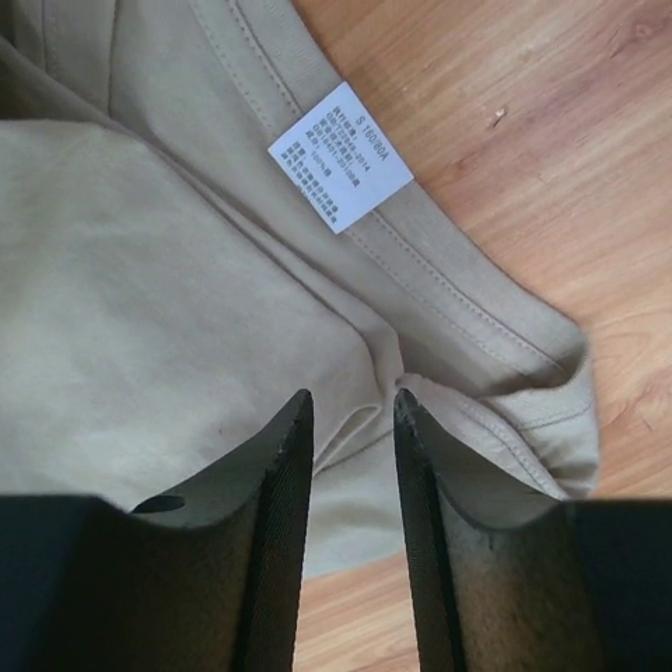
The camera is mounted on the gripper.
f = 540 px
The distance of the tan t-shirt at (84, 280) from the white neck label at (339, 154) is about 94 mm.
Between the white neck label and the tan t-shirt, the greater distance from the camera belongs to the tan t-shirt.
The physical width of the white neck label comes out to 28 mm.
